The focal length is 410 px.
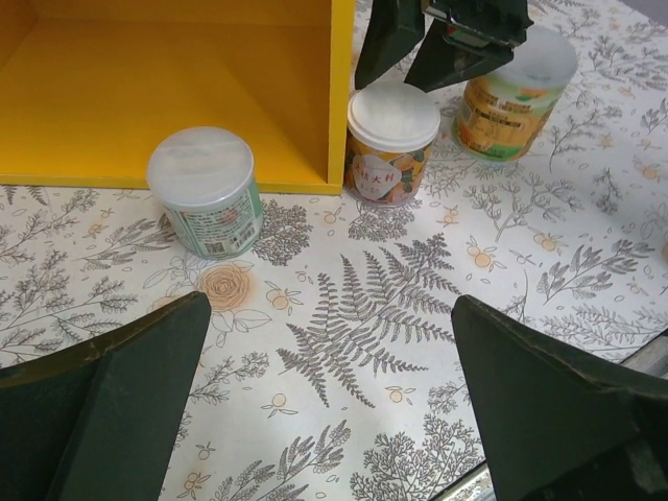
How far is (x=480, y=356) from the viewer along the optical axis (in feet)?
0.407

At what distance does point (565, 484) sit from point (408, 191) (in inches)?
10.36

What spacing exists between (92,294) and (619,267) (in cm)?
39.2

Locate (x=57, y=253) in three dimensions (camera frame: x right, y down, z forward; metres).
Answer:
(-0.209, -0.002, 0.302)

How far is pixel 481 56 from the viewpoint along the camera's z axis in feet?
0.864

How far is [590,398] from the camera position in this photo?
0.071 meters

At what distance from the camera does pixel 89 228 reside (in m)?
0.314

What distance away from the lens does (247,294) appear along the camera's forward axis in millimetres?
289

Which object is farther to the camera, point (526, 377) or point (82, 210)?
point (82, 210)

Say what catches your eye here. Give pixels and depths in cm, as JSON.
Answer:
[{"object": "white lid", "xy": [390, 140], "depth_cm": 27.6}, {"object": "yellow counter", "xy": [177, 93], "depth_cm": 38.4}]

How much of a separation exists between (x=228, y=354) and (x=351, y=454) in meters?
0.099

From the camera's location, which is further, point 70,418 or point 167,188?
point 167,188

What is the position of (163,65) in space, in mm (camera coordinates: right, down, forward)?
(-174, -192, 405)

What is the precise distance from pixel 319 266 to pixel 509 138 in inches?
7.55

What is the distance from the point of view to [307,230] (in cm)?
31.9

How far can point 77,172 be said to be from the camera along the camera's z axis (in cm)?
33.0

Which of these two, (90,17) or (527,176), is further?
(90,17)

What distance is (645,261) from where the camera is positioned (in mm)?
313
